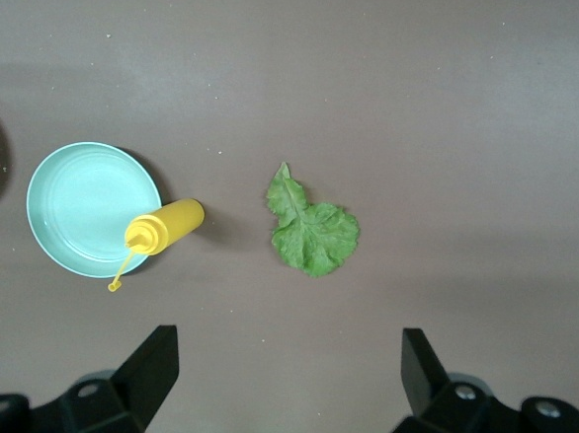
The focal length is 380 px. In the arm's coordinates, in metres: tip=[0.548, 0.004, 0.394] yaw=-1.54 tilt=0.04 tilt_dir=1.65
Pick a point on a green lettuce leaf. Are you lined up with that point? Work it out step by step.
Green lettuce leaf: pixel (314, 238)
Spot straight below the gripper: (319, 207)
Error right in the picture ≈ -0.008 m
Error up in the picture ≈ -0.045 m
Picture right, in the arm's axes = (cos(yaw), sin(yaw)) = (cos(-1.54), sin(-1.54)) = (0.031, -1.000)
Picture up, in the arm's axes = (-sin(yaw), cos(yaw)) = (1.000, 0.031)
Move = error right · picture right + error up · picture up = -0.008 · (0.031, -1.000) + (-0.045) · (1.000, 0.031) = (-0.045, 0.007) m
New position = tip + move = (0.548, 0.004) + (-0.045, 0.007) = (0.503, 0.011) m
Distance to move = √((-0.045)² + 0.007²) = 0.046 m
Lined up (within 0.02 m)? 0.046 ≥ 0.02, so no
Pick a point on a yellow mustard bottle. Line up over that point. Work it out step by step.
Yellow mustard bottle: pixel (152, 231)
Spot straight below the gripper: (319, 207)
Error right in the picture ≈ -0.179 m
Error up in the picture ≈ -0.004 m
Picture right, in the arm's axes = (cos(yaw), sin(yaw)) = (cos(-1.54), sin(-1.54)) = (0.031, -1.000)
Picture up, in the arm's axes = (-sin(yaw), cos(yaw)) = (1.000, 0.031)
Move = error right · picture right + error up · picture up = -0.179 · (0.031, -1.000) + (-0.004) · (1.000, 0.031) = (-0.010, 0.179) m
New position = tip + move = (0.548, 0.004) + (-0.010, 0.179) = (0.538, 0.183) m
Distance to move = √((-0.010)² + 0.179²) = 0.179 m
Lined up before the move (within 0.02 m)? 0.179 ≥ 0.02, so no
